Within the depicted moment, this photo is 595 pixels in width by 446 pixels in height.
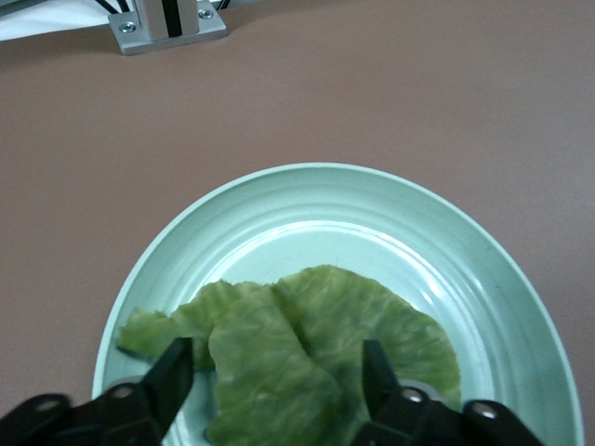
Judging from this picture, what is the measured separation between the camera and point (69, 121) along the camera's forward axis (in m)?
0.224

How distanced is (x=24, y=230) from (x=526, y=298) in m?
0.256

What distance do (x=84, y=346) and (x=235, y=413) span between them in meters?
0.078

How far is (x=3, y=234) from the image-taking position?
0.602 feet

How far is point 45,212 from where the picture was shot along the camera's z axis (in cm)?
19.2

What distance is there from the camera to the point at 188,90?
0.250m

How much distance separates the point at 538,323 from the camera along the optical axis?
0.555 feet

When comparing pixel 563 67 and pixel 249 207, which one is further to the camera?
pixel 563 67

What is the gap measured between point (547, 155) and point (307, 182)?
0.193 meters

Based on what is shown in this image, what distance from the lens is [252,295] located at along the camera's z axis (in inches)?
6.21

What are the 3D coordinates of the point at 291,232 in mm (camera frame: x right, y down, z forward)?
(-5, 3, 198)

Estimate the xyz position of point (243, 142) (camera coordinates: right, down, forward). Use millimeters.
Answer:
(-37, -55, 234)

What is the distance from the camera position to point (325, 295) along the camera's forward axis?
17.1cm

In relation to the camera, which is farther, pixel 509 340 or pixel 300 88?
pixel 300 88

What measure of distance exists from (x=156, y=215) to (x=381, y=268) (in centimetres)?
12.8

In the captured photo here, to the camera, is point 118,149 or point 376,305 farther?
point 118,149

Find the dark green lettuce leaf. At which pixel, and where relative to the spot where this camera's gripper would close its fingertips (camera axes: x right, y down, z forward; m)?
[307,348], offset (0.013, -0.008, -0.004)

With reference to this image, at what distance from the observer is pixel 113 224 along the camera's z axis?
0.637 ft
